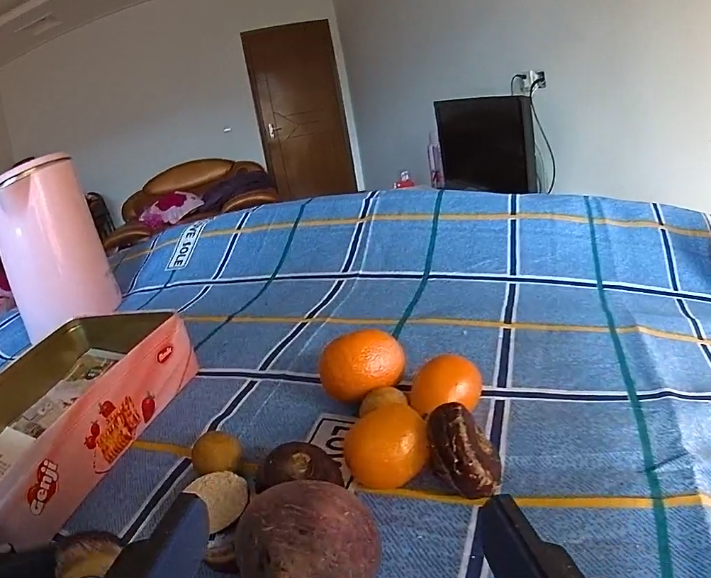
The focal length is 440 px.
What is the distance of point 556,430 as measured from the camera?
19.2 cm

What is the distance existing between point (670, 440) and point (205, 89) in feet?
14.998

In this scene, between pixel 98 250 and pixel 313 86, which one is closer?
pixel 98 250

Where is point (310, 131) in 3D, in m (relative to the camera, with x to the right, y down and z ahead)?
(-0.444, -1.663, 4.343)

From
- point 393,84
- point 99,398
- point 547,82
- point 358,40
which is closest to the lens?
point 99,398

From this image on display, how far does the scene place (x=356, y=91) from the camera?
3987 mm

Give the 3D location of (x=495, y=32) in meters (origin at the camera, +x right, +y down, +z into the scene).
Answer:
(0.617, -1.197, 1.659)

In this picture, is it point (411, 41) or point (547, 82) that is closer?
point (547, 82)

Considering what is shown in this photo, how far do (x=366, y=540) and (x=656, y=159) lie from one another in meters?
1.395

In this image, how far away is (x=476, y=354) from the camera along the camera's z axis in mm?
270

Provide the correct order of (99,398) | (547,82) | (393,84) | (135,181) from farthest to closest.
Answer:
(135,181), (393,84), (547,82), (99,398)

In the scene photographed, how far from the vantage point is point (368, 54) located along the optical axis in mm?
3358

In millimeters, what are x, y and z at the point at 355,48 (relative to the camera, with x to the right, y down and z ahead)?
(17, -2278, 3642)

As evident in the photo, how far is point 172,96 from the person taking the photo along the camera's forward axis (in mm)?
3795

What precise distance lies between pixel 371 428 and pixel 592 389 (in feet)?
0.441

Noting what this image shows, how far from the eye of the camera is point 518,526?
0.088m

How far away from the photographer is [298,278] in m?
0.427

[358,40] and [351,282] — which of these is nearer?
[351,282]

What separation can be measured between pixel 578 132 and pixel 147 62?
157.00 inches

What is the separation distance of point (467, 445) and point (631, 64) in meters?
1.422

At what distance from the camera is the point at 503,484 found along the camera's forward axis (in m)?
0.169

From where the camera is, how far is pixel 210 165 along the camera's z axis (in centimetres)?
374.1

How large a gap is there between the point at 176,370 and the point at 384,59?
11.093 ft
